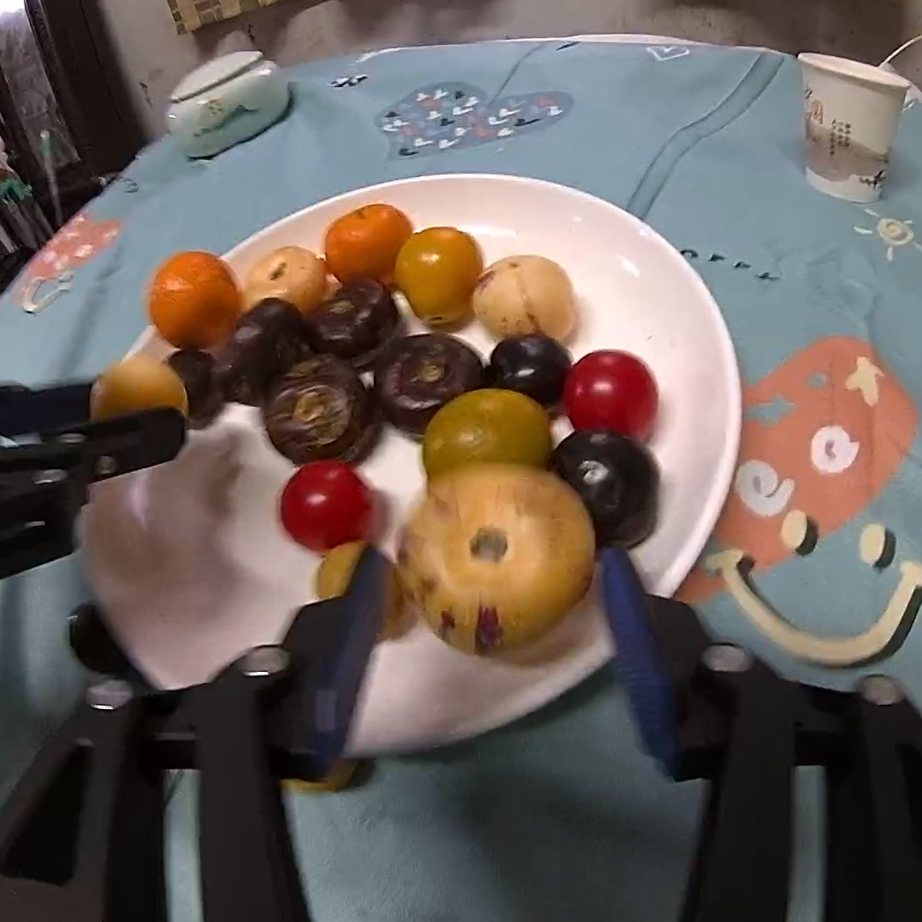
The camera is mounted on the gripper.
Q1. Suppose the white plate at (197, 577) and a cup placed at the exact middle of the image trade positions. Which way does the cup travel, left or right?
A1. left

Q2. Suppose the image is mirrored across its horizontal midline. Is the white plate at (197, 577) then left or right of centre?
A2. left

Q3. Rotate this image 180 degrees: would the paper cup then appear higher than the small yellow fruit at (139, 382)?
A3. no

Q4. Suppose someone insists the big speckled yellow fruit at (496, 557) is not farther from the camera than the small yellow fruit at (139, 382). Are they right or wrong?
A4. right

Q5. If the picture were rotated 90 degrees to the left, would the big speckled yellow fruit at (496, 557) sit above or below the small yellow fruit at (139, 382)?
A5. above

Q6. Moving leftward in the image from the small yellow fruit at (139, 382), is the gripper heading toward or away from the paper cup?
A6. away from

